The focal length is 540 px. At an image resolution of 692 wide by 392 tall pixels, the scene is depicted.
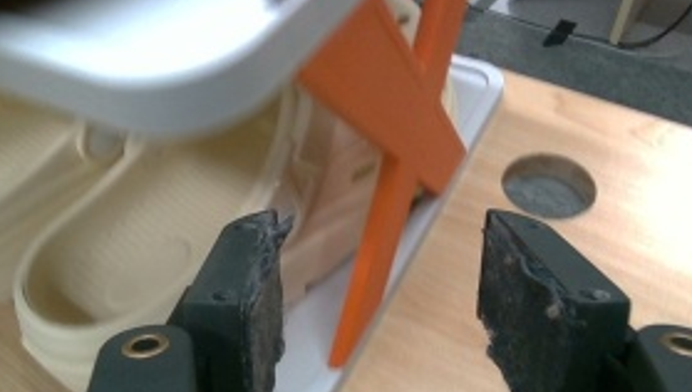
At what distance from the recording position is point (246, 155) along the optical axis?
0.894ft

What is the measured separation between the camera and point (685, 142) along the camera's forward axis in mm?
312

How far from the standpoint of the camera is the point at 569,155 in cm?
31.3

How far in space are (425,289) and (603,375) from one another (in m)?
0.19

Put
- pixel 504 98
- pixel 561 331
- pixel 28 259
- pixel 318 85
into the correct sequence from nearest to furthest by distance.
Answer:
pixel 561 331 < pixel 318 85 < pixel 28 259 < pixel 504 98

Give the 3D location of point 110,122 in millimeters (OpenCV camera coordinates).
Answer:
(-44, -14, 101)

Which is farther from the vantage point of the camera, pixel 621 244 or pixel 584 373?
pixel 621 244

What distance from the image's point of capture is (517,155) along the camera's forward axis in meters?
0.32

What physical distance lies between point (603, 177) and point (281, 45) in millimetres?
249

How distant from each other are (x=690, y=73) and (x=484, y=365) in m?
1.44

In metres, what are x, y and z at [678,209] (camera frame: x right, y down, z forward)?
(0.173, 0.007, 0.281)

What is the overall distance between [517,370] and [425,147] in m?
0.14

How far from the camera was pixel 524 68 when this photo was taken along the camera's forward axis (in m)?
1.42

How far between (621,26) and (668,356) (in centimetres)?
158.8

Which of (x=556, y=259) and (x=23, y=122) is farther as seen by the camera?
(x=23, y=122)

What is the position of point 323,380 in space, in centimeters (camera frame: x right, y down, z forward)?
(-0.9, 7.7, 21.9)

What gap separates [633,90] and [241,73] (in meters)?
1.45

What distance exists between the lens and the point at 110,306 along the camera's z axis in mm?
215

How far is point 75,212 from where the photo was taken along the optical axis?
0.22 m

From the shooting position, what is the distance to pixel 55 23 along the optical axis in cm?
11.0

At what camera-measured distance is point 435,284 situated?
0.26m

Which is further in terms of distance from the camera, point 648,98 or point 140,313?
point 648,98

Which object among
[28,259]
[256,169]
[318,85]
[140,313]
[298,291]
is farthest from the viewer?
[256,169]
